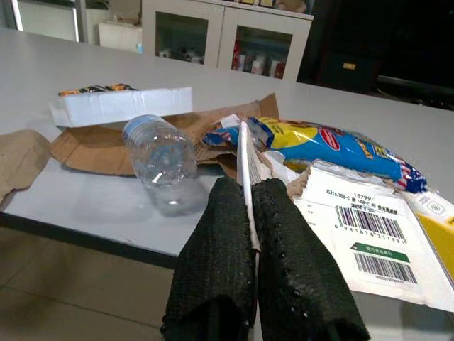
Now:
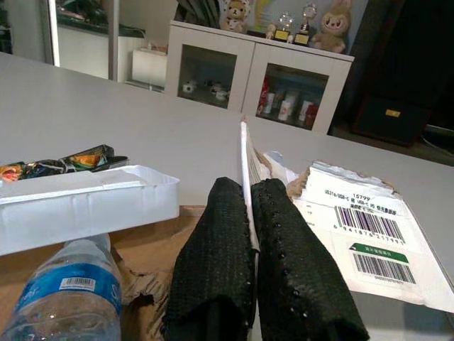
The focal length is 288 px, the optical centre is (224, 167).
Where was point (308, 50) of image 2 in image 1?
[273, 12]
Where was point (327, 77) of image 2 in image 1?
[291, 36]
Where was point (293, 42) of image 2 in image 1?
[259, 5]
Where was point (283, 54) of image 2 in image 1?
[250, 16]
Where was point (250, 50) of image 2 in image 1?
[220, 14]
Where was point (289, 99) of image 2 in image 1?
[259, 59]
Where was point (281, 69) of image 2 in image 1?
[249, 33]
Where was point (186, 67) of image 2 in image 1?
[160, 35]
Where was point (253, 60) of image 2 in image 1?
[223, 24]
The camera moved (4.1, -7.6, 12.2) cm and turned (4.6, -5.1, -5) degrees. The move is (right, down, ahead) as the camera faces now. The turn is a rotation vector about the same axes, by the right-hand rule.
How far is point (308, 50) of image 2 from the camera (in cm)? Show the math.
In image 1: (273, 12)
Lens distortion: small
Corrected for the turn = (273, 12) rotated by (-4.6, 5.1, 5) degrees = (310, 44)
Parallax in y = 44 - 50 = -6 px, too small to triangulate
Depth by eye ≈ 101.5 cm
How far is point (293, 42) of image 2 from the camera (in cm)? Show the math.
In image 1: (259, 5)
Lens distortion: small
Corrected for the turn = (259, 5) rotated by (-4.6, 5.1, 5) degrees = (296, 36)
Parallax in y = 36 - 42 = -6 px, too small to triangulate
Depth by eye ≈ 121.4 cm
